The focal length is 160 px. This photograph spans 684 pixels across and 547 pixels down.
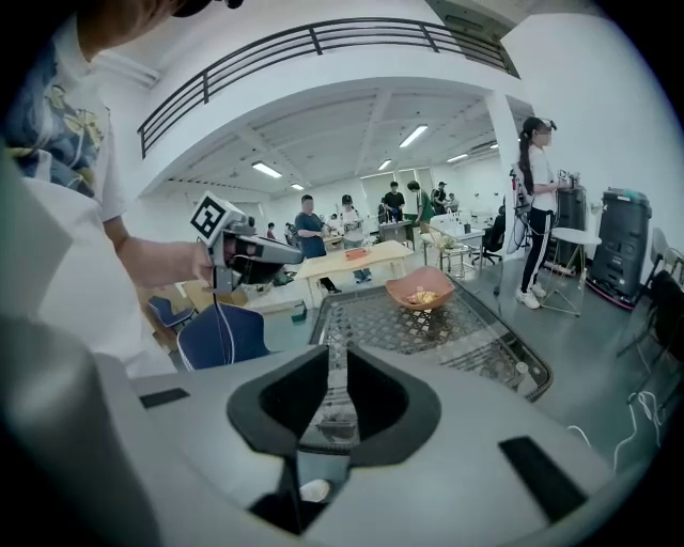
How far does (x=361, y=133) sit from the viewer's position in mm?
2913

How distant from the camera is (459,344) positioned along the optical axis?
0.366 meters

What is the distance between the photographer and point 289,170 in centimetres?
404.8

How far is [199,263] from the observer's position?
224 mm

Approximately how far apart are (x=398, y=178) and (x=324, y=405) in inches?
246.57

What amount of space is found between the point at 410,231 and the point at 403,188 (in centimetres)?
220.1

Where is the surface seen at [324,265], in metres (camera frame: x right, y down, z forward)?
(-0.215, -0.063, 2.091)

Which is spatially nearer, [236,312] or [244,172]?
[236,312]

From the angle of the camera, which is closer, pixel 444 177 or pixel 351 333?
pixel 351 333

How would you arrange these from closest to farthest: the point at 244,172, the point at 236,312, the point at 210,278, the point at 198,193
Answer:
the point at 210,278 → the point at 236,312 → the point at 198,193 → the point at 244,172

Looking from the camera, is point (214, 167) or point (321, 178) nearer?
point (214, 167)

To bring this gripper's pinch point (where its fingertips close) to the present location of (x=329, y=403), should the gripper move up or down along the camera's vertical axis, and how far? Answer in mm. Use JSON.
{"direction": "down", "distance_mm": 267}

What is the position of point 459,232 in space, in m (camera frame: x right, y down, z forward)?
(1.470, -0.473, 1.723)

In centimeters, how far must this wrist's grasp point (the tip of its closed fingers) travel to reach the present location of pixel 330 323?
54.9

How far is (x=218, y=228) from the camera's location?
0.198m

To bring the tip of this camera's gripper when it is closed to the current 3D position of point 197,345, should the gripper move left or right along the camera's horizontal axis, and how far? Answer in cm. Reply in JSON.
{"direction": "left", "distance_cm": 56.0}

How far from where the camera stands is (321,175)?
491.9 centimetres

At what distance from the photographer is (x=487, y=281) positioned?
1543 millimetres

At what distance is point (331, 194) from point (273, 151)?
293.1 cm

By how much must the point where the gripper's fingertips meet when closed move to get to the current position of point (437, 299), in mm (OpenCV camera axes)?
(292, 33, 323)

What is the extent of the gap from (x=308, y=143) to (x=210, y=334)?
387.2 centimetres

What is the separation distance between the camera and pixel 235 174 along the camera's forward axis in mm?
2506

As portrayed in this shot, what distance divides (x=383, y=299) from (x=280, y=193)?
219.35 inches

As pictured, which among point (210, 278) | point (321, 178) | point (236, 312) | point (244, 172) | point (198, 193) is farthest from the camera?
point (321, 178)

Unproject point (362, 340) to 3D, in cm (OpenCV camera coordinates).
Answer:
(7.2, 23.1, 50.4)

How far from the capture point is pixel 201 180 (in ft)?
8.846

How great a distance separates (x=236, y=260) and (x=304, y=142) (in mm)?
3807
